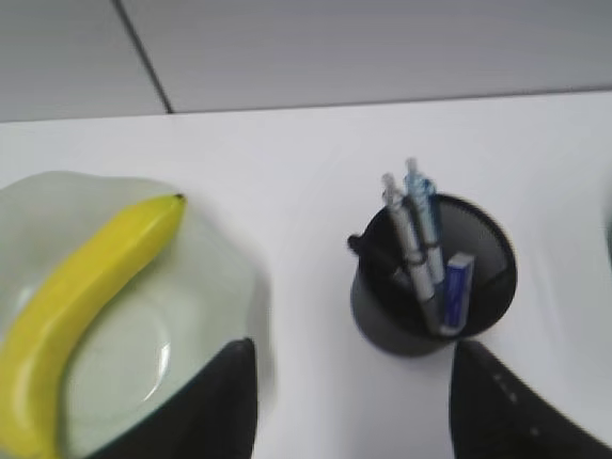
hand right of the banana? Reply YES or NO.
YES.
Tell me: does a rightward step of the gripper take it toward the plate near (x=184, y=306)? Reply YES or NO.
NO.
